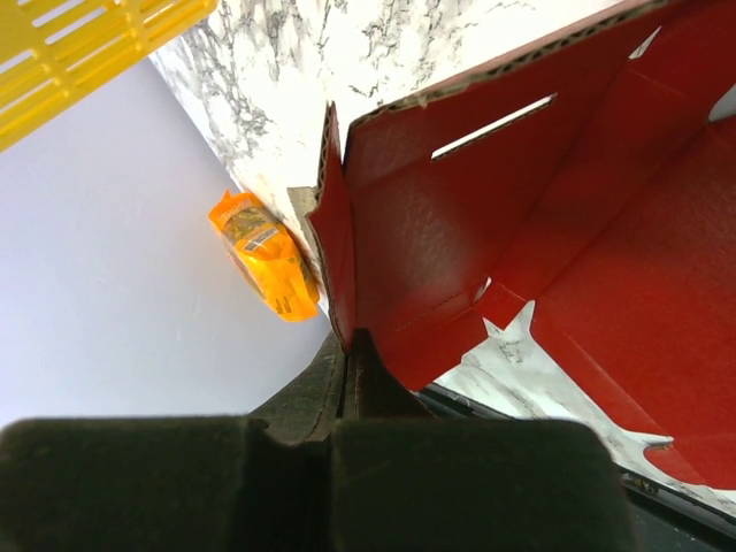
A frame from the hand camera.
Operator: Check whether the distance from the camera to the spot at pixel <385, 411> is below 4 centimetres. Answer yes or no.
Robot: No
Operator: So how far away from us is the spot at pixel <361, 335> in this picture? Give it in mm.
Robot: 135 millimetres
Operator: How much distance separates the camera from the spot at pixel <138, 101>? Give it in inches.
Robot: 27.6 inches
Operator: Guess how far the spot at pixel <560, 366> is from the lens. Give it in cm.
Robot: 22.4 centimetres
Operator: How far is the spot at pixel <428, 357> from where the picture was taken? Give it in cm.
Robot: 22.2 centimetres
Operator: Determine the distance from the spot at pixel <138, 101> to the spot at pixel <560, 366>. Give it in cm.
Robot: 73.7 centimetres
